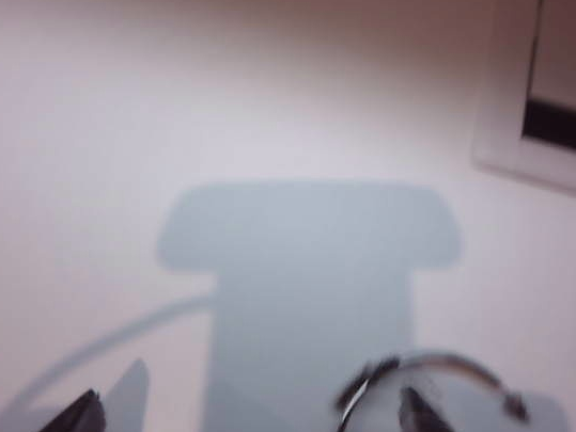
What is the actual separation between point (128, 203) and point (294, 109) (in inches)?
2.28

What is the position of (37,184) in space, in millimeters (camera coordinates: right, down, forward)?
(-72, -9, 142)

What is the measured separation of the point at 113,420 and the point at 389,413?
7.0cm

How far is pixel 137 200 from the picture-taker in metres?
0.14

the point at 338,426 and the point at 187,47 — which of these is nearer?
the point at 338,426

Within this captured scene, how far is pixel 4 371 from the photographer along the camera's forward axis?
0.417 feet

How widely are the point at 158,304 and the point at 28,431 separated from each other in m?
0.04

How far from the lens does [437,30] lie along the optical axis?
16.5 cm

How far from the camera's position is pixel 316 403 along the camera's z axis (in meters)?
0.13

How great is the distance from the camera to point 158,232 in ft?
0.46

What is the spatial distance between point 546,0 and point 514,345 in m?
0.12

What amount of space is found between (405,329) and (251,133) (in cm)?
7.3

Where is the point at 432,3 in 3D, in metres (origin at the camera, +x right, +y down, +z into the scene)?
(0.050, -0.074, 0.168)

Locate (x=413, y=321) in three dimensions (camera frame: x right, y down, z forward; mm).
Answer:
(35, 29, 135)

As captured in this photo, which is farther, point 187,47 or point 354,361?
point 187,47

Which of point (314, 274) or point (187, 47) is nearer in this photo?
point (314, 274)

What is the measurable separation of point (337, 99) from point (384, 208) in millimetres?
39

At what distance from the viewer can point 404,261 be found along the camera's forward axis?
14.0 centimetres

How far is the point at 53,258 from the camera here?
0.447ft

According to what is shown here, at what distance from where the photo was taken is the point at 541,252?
143mm

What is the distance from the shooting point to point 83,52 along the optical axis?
6.13 inches
